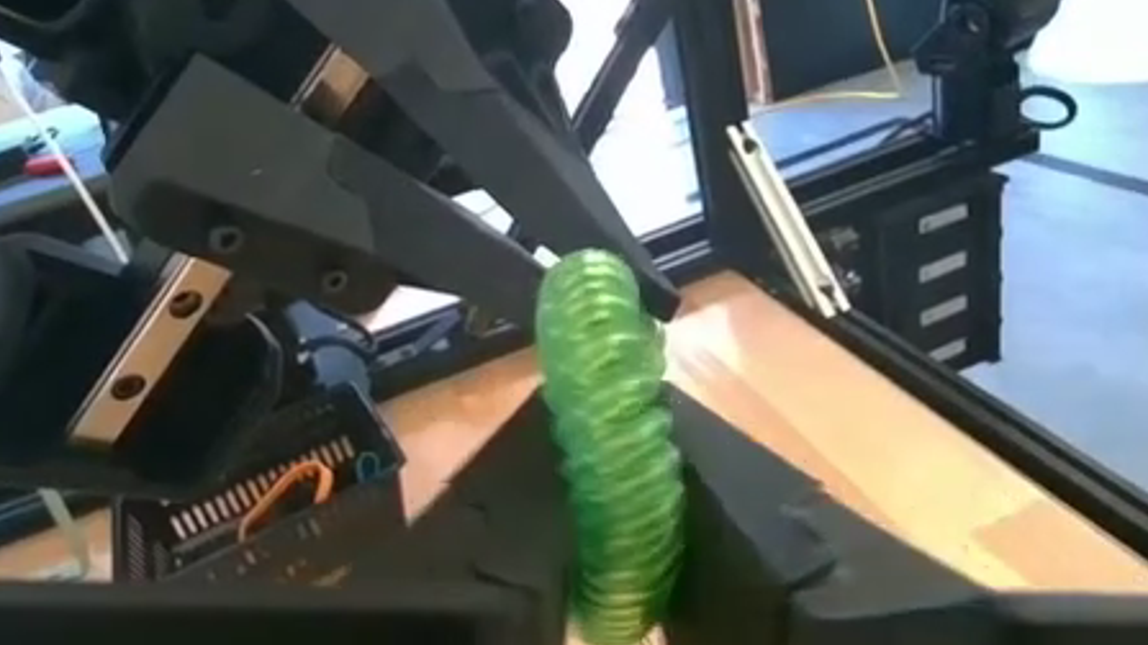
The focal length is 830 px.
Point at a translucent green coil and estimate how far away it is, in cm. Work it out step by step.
Location: (627, 445)
Edges: (564, 455), (671, 440)
Span in pixels = √((671 - 564)² + (455 - 440)²) = 108 px
True span ≈ 1.1 cm
Depth = focal length · true span / span in pixels = 830 · 1.1 / 108 = 8.5 cm
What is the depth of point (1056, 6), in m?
0.639
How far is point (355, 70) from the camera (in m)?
0.148
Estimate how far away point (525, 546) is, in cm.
6.4
